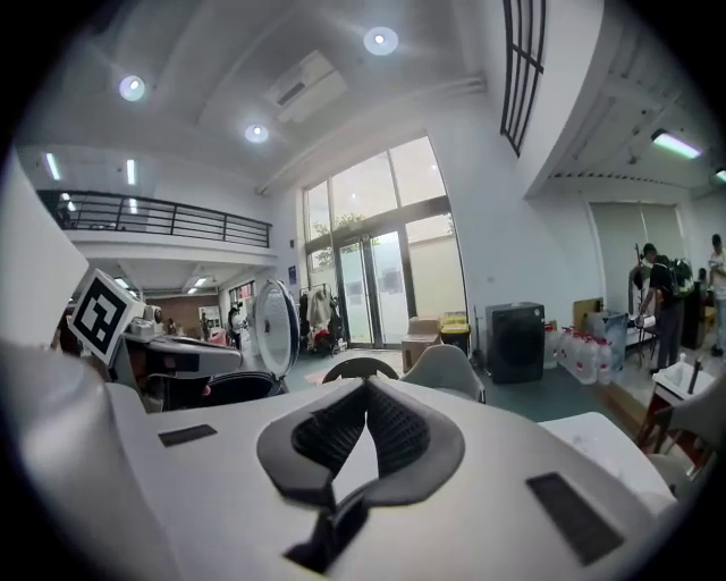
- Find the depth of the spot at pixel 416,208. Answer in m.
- It's roughly 3.29 metres from the lens.
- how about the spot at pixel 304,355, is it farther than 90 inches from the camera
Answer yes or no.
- Yes.
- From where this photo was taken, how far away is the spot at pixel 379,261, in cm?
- Looks like 379 centimetres.
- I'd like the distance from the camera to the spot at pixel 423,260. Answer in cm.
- The spot at pixel 423,260 sits about 332 centimetres away.
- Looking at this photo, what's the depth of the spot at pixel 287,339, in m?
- It's about 0.40 metres away.
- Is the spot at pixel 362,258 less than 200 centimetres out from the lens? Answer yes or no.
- No.
